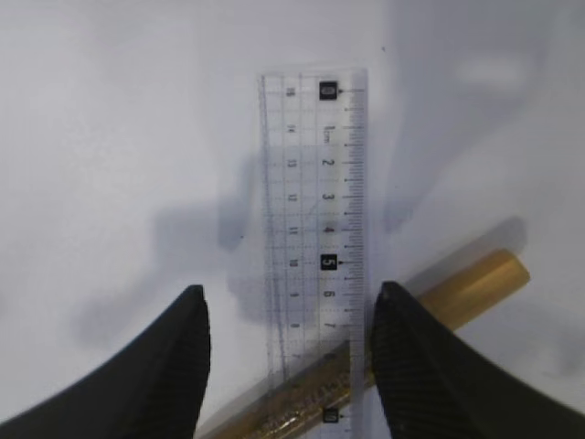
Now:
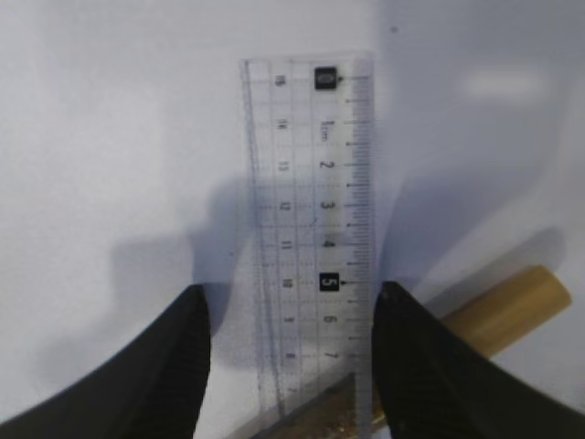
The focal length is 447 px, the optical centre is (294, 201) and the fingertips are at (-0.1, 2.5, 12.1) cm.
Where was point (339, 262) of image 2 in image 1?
[337, 245]
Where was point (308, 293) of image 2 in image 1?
[311, 272]
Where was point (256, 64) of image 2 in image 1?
[271, 78]
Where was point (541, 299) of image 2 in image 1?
[505, 278]
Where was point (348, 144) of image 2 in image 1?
[346, 145]
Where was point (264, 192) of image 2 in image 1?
[275, 186]
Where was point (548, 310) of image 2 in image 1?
[510, 287]
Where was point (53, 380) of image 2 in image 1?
[86, 349]
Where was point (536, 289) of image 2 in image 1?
[500, 268]
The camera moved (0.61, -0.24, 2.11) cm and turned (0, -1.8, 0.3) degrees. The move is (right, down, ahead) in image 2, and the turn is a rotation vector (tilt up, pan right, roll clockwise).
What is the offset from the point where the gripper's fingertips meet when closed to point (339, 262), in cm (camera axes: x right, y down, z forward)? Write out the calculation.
Match in image 1: (337, 245)
Lens distortion: small
Corrected for the turn = (337, 245) rotated by (0, 1.8, -0.3) degrees = (351, 245)
Shift in y = 245 - 262 = -17 px
Pixels from centre = 245 - 201 = 44 px
Depth = (focal length * move down - pixels from centre * move ahead) / shift = (447 * (-0.24) - 44 * 2.11) / (-17) = (-107.28 - 92.84) / (-17) = -200.12 / (-17) = 11.8 cm
Right of the camera = (x - centre x) * depth / focal length = (339 - 294) * 11.8 / 447 = 1.2 cm
Down from the camera = (y - centre y) * depth / focal length = (262 - 201) * 11.8 / 447 = 1.6 cm
From the fingertips = (right, down, depth) - fingertips = (1.2, 1.6, 11.8) - (-0.1, 2.5, 12.1) = (1.3, -0.9, -0.3) cm
Between the fingers? maybe
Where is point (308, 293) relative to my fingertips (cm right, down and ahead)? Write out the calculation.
Match in image 1: (311, 272)
Lens distortion: small
Corrected for the turn = (311, 272) rotated by (0, 1.8, -0.3) degrees = (325, 272)
Shift in y = 272 - 293 = -21 px
Pixels from centre = 272 - 201 = 71 px
Depth = (focal length * move down - pixels from centre * move ahead) / shift = (447 * (-0.24) - 71 * 2.11) / (-21) = (-107.28 - 149.81) / (-21) = -257.09 / (-21) = 12.2 cm
Right of the camera = (x - centre x) * depth / focal length = (308 - 294) * 12.2 / 447 = 0.4 cm
Down from the camera = (y - centre y) * depth / focal length = (293 - 201) * 12.2 / 447 = 2.5 cm
From the fingertips = (right, down, depth) - fingertips = (0.4, 2.5, 12.2) - (-0.1, 2.5, 12.1) = (0.5, 0.0, 0.1) cm
Between the fingers? yes
